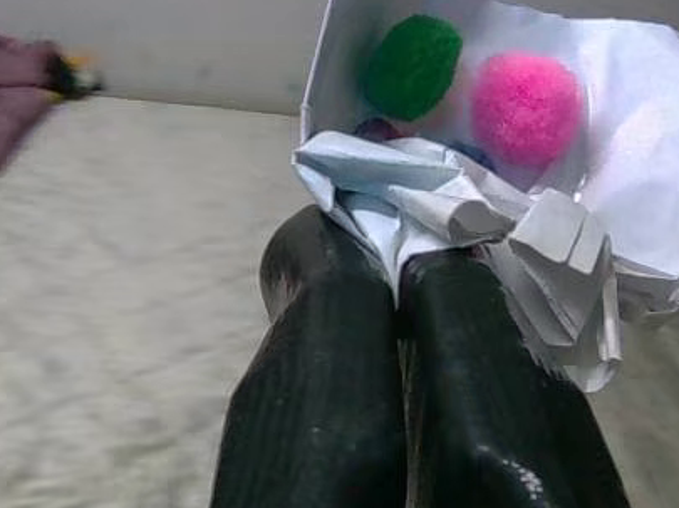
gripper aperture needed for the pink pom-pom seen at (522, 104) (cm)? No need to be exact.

2 cm

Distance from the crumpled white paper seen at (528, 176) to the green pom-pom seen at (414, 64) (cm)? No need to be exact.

3 cm

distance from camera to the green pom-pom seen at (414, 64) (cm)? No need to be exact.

13 cm

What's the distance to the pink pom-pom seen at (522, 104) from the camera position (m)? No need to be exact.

0.13 m

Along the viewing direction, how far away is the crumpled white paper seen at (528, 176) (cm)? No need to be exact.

13 cm

